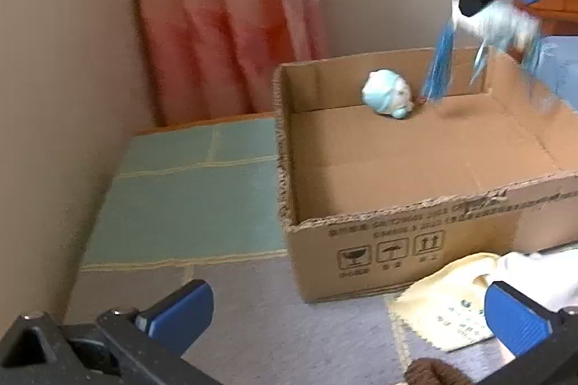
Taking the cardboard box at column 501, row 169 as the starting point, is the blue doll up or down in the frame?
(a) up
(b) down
(a) up
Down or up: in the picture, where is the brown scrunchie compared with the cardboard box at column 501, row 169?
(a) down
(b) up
(a) down
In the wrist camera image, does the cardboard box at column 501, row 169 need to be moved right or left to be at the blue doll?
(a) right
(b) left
(b) left
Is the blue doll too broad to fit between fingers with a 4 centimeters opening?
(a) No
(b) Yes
(b) Yes
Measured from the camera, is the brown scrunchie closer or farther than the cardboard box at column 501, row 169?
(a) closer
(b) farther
(a) closer
